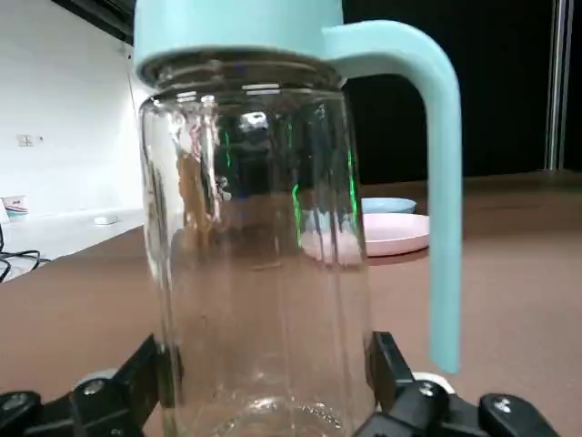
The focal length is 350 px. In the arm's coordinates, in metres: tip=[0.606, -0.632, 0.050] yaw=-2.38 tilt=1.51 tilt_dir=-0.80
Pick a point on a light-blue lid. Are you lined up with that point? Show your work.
Light-blue lid: at (236, 32)
Spot straight below the gripper: (286, 436)
Error right in the image ~ 0.005 m, after correcting for the viewing angle (in raw pixels, the point is left of the landing spot)
Error up in the image ~ -0.044 m, after correcting for the viewing angle (in raw pixels, the point is above the landing spot)
Image right, in the arm's axes = (cos(yaw), sin(yaw)) = (cos(-2.38), sin(-2.38)) = (-0.724, -0.690)
Image up, in the arm's axes = (-sin(yaw), cos(yaw)) = (0.690, -0.724)
Move = error right * image right + error up * image up = 0.005 * (-0.724, -0.690) + (-0.044) * (0.690, -0.724) = (-0.034, 0.028) m
Target = tip + move = (0.606, -0.632) + (-0.034, 0.028) = (0.572, -0.604) m
Distance to move = sqrt((-0.034)**2 + 0.028**2) = 0.044 m
Lined up (within 0.02 m)? 0.044 >= 0.02, so no
